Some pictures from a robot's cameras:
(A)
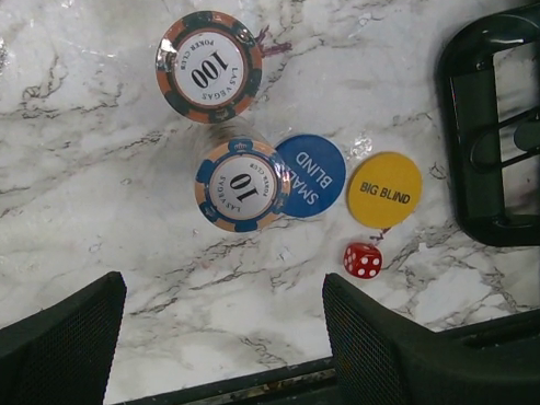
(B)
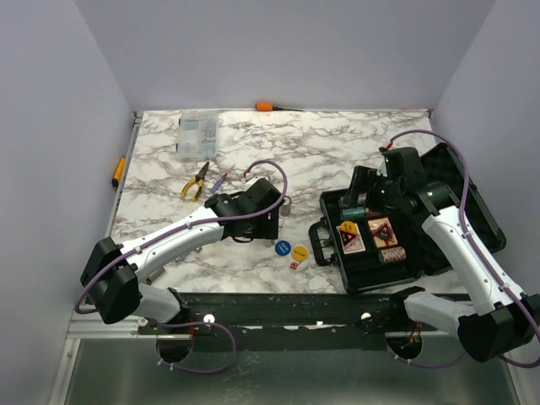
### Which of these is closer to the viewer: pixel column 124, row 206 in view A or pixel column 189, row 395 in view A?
pixel column 124, row 206 in view A

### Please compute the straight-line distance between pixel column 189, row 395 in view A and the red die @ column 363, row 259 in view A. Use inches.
6.0

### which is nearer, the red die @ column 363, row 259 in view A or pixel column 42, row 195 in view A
pixel column 42, row 195 in view A

